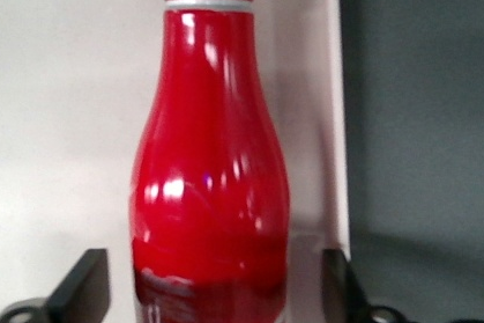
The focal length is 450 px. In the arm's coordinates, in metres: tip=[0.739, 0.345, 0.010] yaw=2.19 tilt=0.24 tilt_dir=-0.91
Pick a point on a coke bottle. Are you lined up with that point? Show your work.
Coke bottle: pixel (208, 215)
Where the gripper would land: (209, 265)
Error right in the picture ≈ 0.007 m
Error up in the picture ≈ 0.027 m
Picture right, in the arm's axes = (cos(yaw), sin(yaw)) = (cos(2.19), sin(2.19)) = (-0.580, 0.814)
Picture up, in the arm's axes = (-sin(yaw), cos(yaw)) = (-0.814, -0.580)
Move = error right * picture right + error up * picture up = 0.007 * (-0.580, 0.814) + 0.027 * (-0.814, -0.580) = (-0.026, -0.010) m
Target = tip + move = (0.739, 0.345) + (-0.026, -0.010) = (0.713, 0.335) m
Distance to move = sqrt((-0.026)^2 + (-0.010)^2) = 0.028 m
Lined up (within 0.02 m)? 0.028 >= 0.02, so no
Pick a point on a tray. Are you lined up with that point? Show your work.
Tray: pixel (1, 88)
Where the gripper would land: (209, 265)
Error right in the picture ≈ -0.101 m
Error up in the picture ≈ 0.060 m
Picture right, in the arm's axes = (cos(yaw), sin(yaw)) = (cos(2.19), sin(2.19)) = (-0.580, 0.814)
Picture up, in the arm's axes = (-sin(yaw), cos(yaw)) = (-0.814, -0.580)
Move = error right * picture right + error up * picture up = -0.101 * (-0.580, 0.814) + 0.060 * (-0.814, -0.580) = (0.010, -0.117) m
Target = tip + move = (0.739, 0.345) + (0.010, -0.117) = (0.749, 0.228) m
Distance to move = sqrt(0.010^2 + (-0.117)^2) = 0.117 m
Lined up (within 0.02 m)? 0.117 >= 0.02, so no
